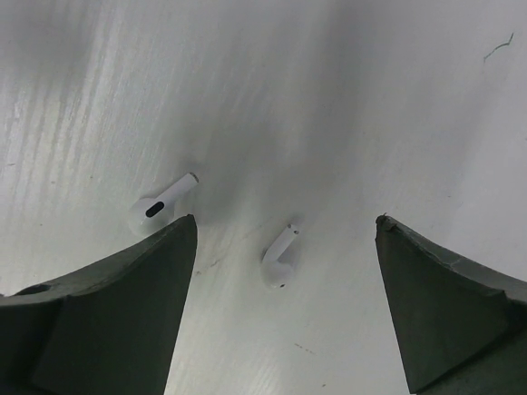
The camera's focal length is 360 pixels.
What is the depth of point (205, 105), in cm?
13.9
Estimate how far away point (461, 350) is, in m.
0.077
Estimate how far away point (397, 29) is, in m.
0.145
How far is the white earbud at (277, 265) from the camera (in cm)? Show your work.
Actual span: about 2.8 cm
Opposite edges: (275, 287), (282, 231)
Apparent span = sqrt((282 - 275)^2 + (287 - 231)^2) = 56 px
Depth = focal length * actual span / apparent span = 360 * 2.8 / 56 = 18.0 cm
